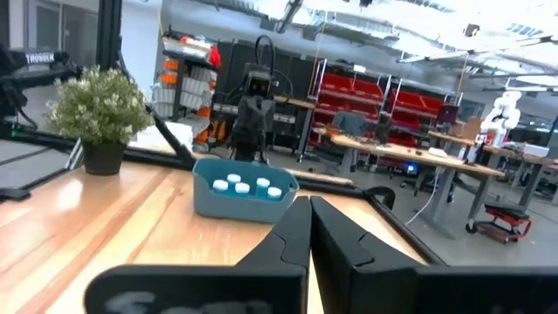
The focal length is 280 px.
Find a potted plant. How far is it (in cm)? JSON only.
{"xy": [98, 114], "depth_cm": 52.6}
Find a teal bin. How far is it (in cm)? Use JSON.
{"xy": [250, 208], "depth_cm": 51.9}
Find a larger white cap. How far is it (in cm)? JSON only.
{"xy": [233, 178], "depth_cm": 56.7}
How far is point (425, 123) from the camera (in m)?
4.639
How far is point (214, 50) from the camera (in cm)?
295.1
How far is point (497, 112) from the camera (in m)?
2.884
